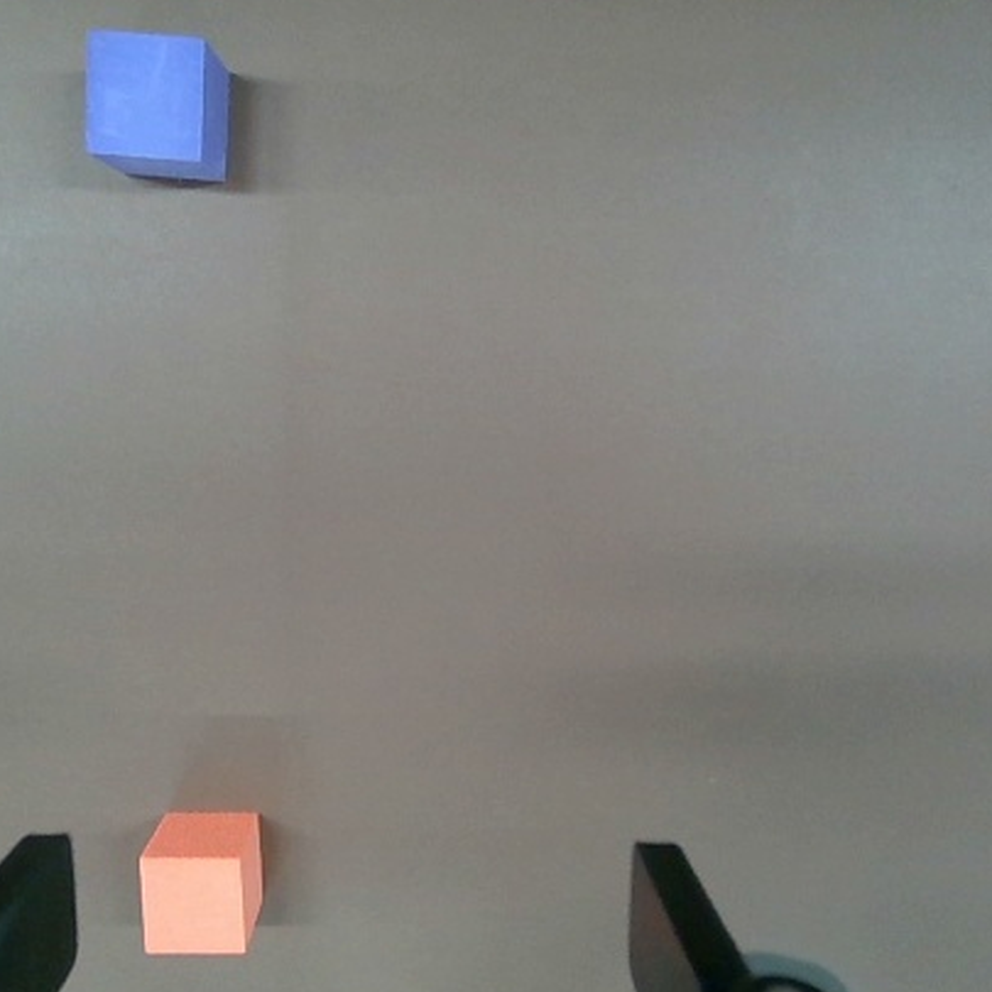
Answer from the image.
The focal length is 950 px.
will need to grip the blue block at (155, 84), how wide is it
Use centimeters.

~7.1 centimetres.

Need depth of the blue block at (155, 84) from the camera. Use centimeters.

~47.9 centimetres.

